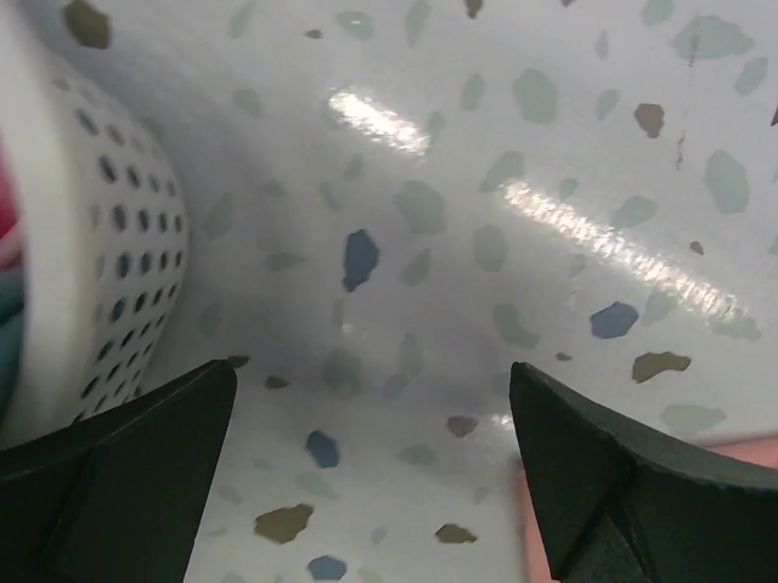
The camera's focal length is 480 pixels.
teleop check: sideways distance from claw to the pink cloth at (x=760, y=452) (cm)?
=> 13.3 cm right
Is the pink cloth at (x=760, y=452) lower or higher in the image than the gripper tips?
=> lower
